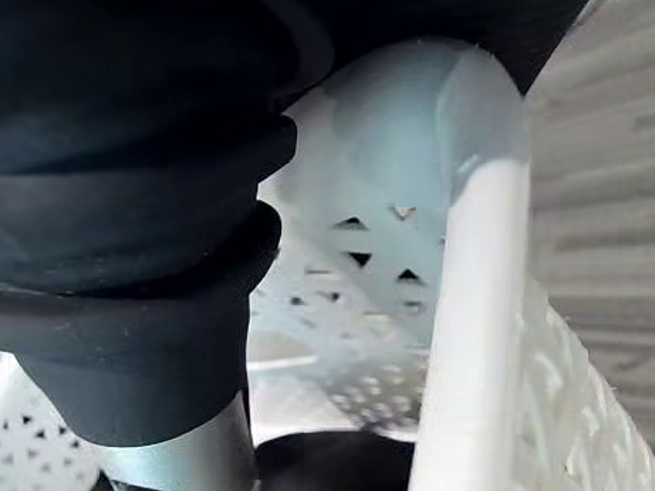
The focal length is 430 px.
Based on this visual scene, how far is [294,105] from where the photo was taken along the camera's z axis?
7.6 centimetres

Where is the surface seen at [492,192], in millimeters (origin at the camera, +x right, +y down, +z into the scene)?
(26, -8, 68)

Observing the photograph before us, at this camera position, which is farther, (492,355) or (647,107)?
(647,107)

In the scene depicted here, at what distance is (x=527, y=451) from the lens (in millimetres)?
72

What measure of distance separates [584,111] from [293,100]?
0.930 m

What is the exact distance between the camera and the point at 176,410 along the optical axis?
0.245 feet

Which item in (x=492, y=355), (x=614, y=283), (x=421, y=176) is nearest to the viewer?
(x=492, y=355)

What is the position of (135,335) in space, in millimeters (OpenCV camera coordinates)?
(-29, 14, 64)

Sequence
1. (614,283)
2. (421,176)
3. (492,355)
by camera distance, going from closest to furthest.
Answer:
(492,355) < (421,176) < (614,283)

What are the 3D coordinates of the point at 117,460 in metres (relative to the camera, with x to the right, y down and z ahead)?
(-0.040, 0.041, 0.079)

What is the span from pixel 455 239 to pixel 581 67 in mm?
1012

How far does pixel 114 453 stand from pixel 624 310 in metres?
0.704

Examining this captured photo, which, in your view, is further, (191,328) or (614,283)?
(614,283)

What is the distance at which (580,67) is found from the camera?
2.912ft

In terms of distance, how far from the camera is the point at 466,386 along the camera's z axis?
0.060m

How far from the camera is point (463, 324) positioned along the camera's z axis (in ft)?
0.206

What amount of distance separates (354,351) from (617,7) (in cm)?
105.1

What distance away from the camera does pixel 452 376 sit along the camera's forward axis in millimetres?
61

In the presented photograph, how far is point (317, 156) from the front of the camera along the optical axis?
8.8 cm

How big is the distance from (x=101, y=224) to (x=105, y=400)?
3.7 centimetres

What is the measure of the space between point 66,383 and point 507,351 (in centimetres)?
7.2

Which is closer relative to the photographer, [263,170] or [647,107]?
[263,170]

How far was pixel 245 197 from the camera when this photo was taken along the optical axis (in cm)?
6.6
